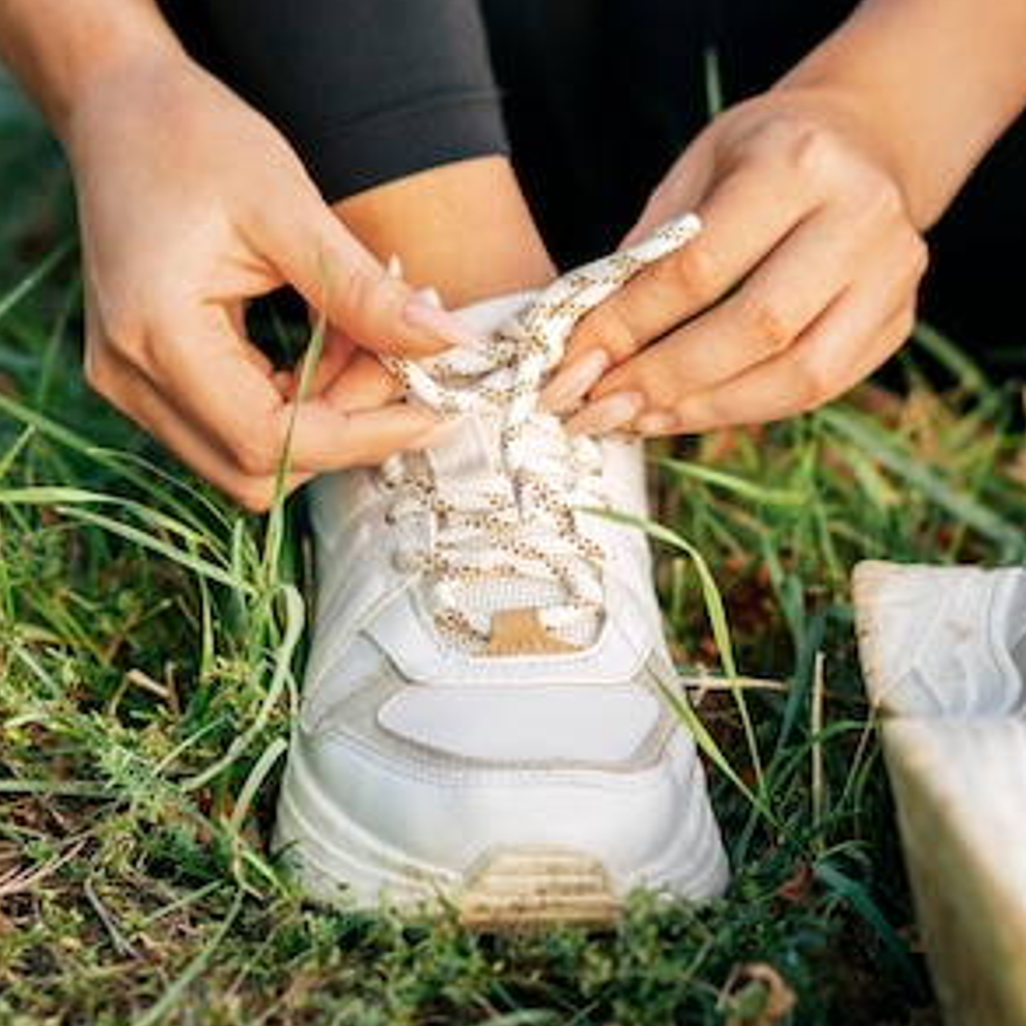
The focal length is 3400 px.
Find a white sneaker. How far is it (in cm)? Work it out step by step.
Location: (495, 660)
Endpoints: (488, 926), (502, 302)
Size in the image = √((502 − 488)² + (926 − 302)²) = 624 px
Physical size ≈ 14.6 cm
Depth = focal length × physical size ÷ size in the image = 3400 × 14.6 ÷ 624 = 79.6 cm
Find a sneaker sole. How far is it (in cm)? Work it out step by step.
Location: (488, 877)
Endpoints: (281, 863), (723, 887)
Size in the image = √((723 − 281)² + (887 − 863)²) = 443 px
Physical size ≈ 10.0 cm
Depth = focal length × physical size ÷ size in the image = 3400 × 10.0 ÷ 443 = 76.7 cm
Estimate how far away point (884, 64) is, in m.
0.873
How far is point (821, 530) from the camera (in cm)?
92.1
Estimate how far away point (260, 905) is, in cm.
78.0
